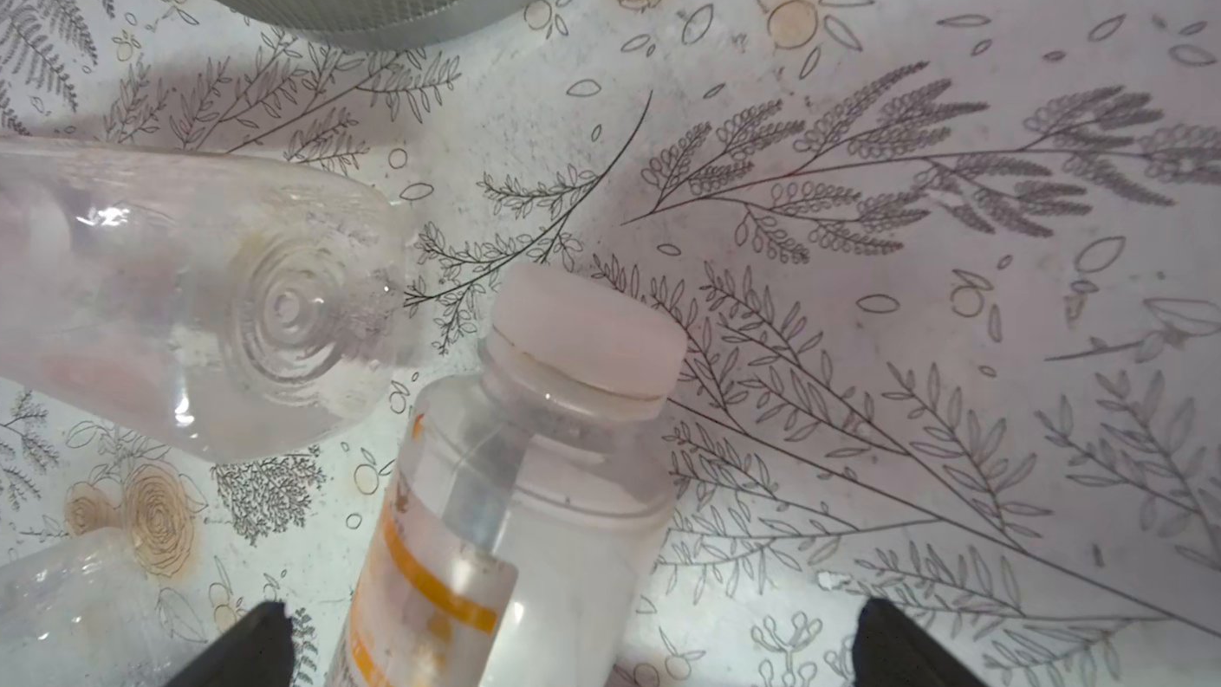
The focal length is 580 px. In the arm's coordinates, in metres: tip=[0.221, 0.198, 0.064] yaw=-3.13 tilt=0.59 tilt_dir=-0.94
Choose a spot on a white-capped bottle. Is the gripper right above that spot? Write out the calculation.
White-capped bottle: pixel (516, 519)
Going straight down, the gripper lands at: (659, 524)
Offset right in the image: about -0.013 m
Offset up in the image: about 0.016 m
Image right, in the arm's axes = (cos(yaw), sin(yaw)) = (cos(-3.13), sin(-3.13)) = (-1.000, -0.012)
Image up, in the arm's axes = (-sin(yaw), cos(yaw)) = (0.012, -1.000)
Move = offset right * image right + offset up * image up = -0.013 * (-1.000, -0.012) + 0.016 * (0.012, -1.000) = (0.013, -0.016) m
Goal = tip + move = (0.221, 0.198) + (0.013, -0.016) = (0.234, 0.182) m
Length of the move = sqrt(0.013^2 + (-0.016)^2) = 0.021 m
Lined up (within 0.02 m)? 0.021 >= 0.02, so no
